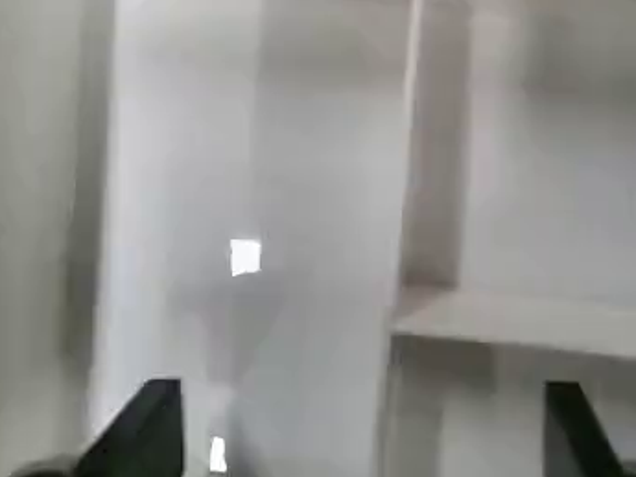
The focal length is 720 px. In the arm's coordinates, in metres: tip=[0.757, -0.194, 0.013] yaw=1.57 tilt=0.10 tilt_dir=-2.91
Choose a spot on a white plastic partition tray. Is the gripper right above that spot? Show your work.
White plastic partition tray: pixel (358, 181)
Spot straight below the gripper: (371, 385)
Offset right in the picture ≈ -0.002 m
Offset up in the picture ≈ 0.047 m
Picture right, in the arm's axes = (cos(yaw), sin(yaw)) = (cos(1.57), sin(1.57)) = (0.001, 1.000)
Picture up, in the arm's axes = (-sin(yaw), cos(yaw)) = (-1.000, 0.001)
Move = offset right × picture right + offset up × picture up = -0.002 × (0.001, 1.000) + 0.047 × (-1.000, 0.001) = (-0.047, -0.002) m
Target = tip + move = (0.757, -0.194) + (-0.047, -0.002) = (0.710, -0.196) m
Length of the move = √((-0.047)² + (-0.002)²) = 0.047 m
Lined up (within 0.02 m)? 0.047 ≥ 0.02, so no
